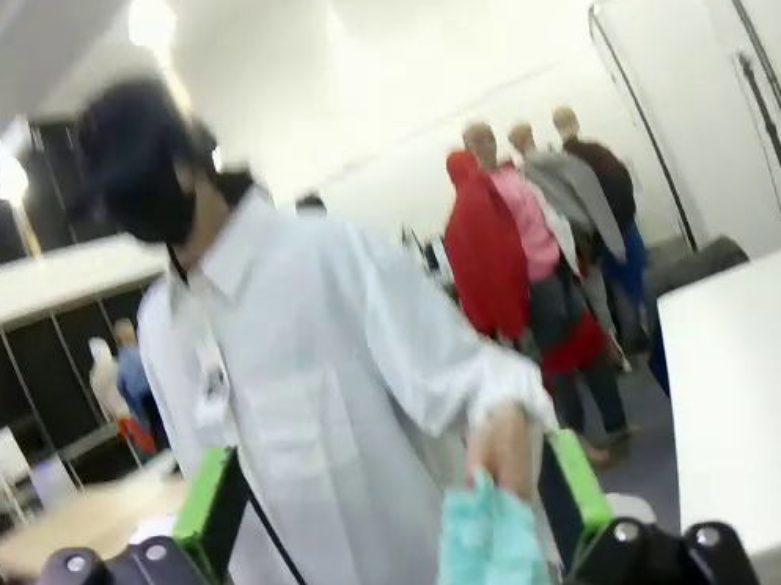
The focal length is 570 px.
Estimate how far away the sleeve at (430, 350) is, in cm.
70.2
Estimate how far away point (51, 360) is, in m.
6.11
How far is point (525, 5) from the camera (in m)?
4.54
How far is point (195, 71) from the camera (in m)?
5.58
